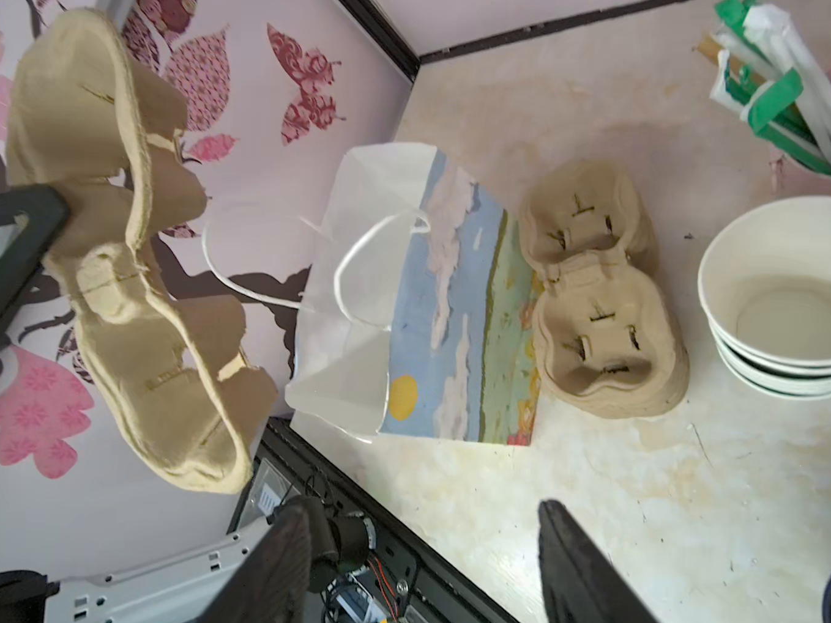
> How far does the arm still need to advance before the fingertips are even with the bag @ (414, 352)?
190 mm in the pointing direction.
> From the jaws, how far left or right is the bag @ (414, 352)?
8 mm left, approximately.
